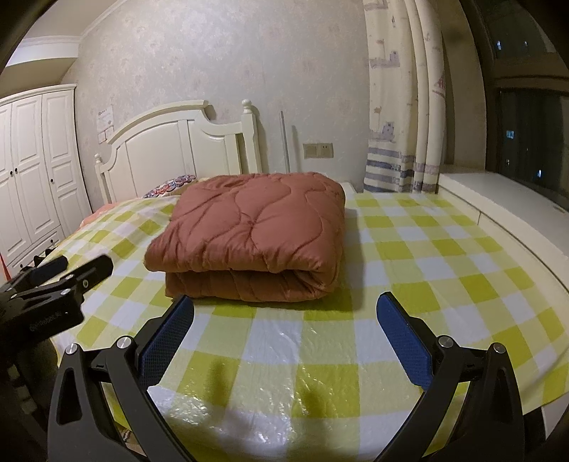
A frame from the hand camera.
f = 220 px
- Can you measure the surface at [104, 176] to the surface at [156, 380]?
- Around 2149 millimeters.
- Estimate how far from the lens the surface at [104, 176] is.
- Around 1404 millimeters.
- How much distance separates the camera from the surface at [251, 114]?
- Around 1110 millimeters.
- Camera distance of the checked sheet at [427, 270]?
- Around 275 millimeters.
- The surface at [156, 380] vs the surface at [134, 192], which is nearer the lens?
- The surface at [156, 380].
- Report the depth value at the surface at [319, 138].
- Around 1191 millimeters.
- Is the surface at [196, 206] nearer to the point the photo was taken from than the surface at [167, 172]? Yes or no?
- Yes.
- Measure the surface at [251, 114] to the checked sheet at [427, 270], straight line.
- Around 1187 millimeters.
